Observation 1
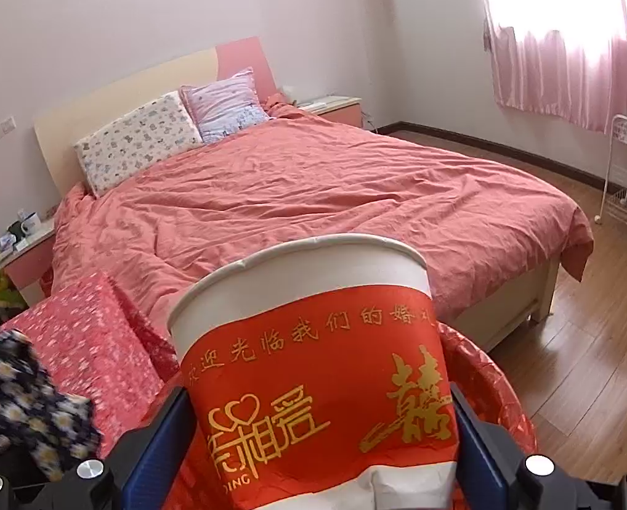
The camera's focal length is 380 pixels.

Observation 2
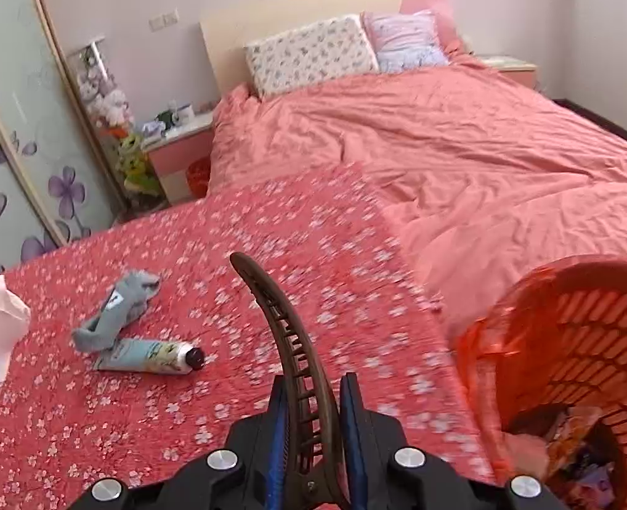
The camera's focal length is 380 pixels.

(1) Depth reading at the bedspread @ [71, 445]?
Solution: ~22.3 centimetres.
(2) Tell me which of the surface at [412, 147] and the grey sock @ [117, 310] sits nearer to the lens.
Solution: The grey sock @ [117, 310].
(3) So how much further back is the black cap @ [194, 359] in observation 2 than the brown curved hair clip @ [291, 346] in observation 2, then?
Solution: ~13.9 centimetres.
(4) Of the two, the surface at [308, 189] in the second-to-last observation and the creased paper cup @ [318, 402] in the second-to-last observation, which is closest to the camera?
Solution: The creased paper cup @ [318, 402] in the second-to-last observation.
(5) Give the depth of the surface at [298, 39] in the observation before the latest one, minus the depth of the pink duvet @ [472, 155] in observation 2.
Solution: 135.3 centimetres.
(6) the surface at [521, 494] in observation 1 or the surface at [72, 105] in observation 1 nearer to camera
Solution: The surface at [521, 494] in observation 1.
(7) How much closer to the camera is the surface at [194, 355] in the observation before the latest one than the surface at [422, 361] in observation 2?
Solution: 13.1 centimetres.
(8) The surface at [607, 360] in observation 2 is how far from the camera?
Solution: ~31.0 centimetres.
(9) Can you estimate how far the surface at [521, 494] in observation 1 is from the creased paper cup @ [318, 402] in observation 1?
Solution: ~5.3 centimetres.
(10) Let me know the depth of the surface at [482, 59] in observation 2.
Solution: ~204.3 centimetres.
